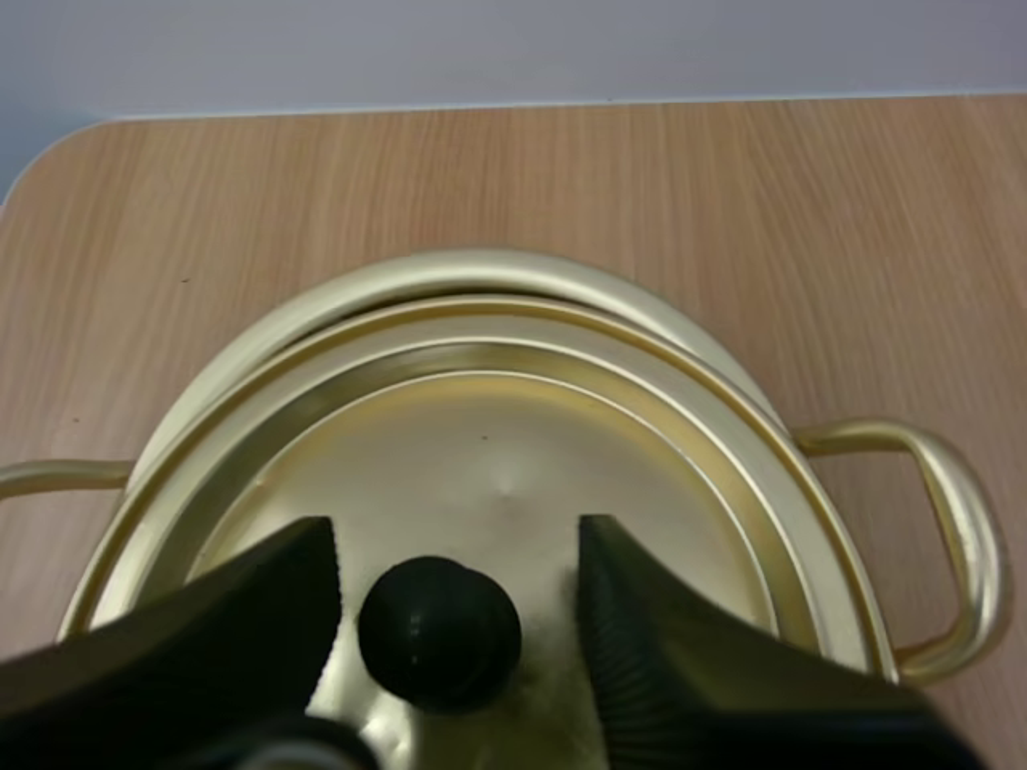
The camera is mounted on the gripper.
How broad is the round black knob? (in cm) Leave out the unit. 2.8
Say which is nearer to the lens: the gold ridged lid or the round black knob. round black knob
